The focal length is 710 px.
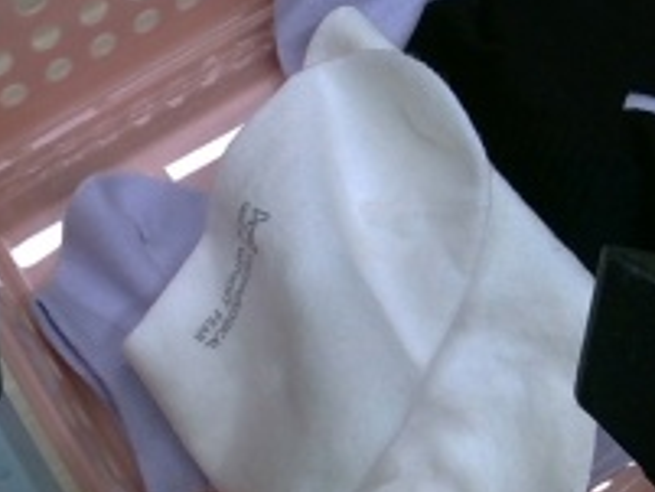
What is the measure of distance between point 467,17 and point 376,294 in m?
0.096

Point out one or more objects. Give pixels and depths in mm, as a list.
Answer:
- black socks [611, 86]: 226 mm
- white sock [366, 379]: 157 mm
- lavender sock [112, 259]: 196 mm

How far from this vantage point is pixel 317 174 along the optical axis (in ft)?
0.595

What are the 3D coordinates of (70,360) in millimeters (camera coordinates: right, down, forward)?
(-70, 31, 185)

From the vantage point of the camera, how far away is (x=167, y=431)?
0.617 feet

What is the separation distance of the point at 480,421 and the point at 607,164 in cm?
8.2

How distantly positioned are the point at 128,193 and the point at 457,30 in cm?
10.9

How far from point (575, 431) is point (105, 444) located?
12.0 cm

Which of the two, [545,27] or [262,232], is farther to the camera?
[545,27]

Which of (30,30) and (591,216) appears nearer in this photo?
(30,30)

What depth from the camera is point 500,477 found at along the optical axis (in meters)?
0.189

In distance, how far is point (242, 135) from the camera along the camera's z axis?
18.7 cm

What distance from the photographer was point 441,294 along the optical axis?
0.185 m

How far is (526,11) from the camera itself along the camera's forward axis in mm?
221

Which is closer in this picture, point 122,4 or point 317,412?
point 317,412

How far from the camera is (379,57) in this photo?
19.0 centimetres

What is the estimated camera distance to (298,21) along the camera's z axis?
0.219 m

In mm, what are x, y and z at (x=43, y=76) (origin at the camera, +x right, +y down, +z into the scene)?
(-82, -49, 199)
